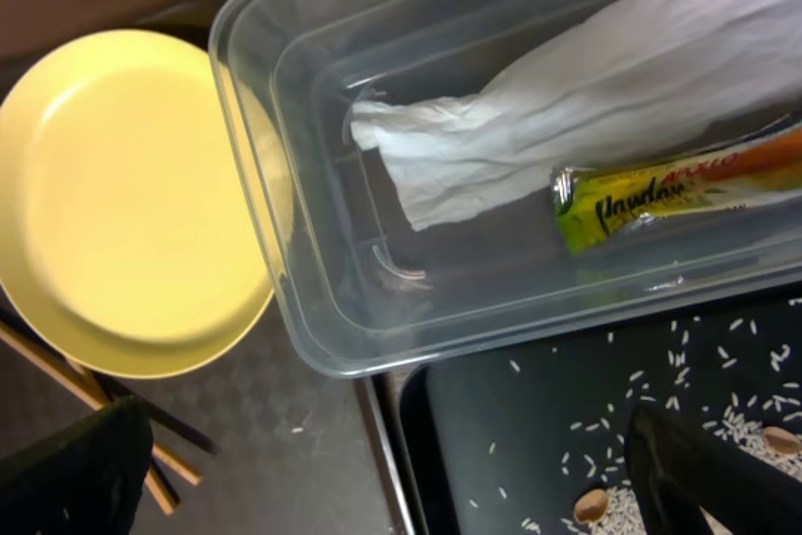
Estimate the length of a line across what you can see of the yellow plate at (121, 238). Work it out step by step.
True size ≈ 18.8 cm
Edges: (66, 45), (160, 377)
Size in pixels = √((160 − 66)² + (377 − 45)²) = 345 px
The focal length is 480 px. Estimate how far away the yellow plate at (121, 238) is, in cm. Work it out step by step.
Depth = focal length × true size ÷ size in pixels = 480 × 18.8 ÷ 345 = 26.2 cm
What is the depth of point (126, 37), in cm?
25.3
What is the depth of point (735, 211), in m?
0.22
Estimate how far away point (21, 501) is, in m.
0.06
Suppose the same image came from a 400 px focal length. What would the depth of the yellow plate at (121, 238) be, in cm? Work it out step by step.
Depth = focal length × true size ÷ size in pixels = 400 × 18.8 ÷ 345 = 21.8 cm
